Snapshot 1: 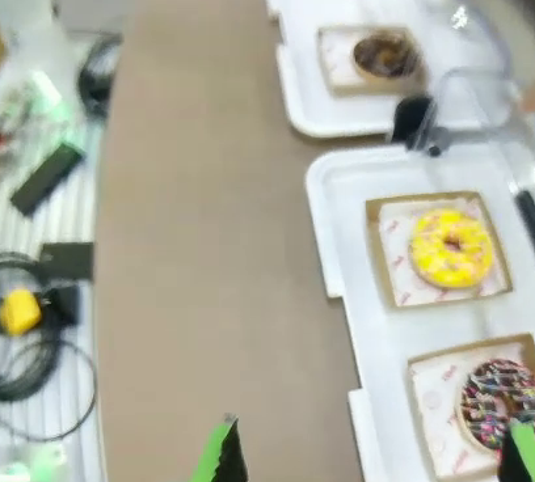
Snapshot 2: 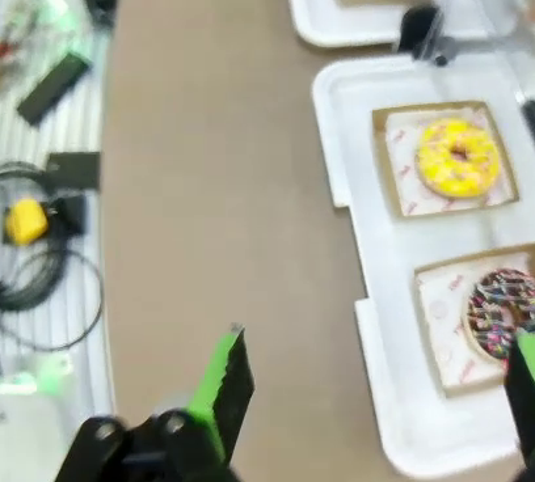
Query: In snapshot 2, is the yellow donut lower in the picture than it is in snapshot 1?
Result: no
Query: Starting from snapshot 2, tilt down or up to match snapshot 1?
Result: up
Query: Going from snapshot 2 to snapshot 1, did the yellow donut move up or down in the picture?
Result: down
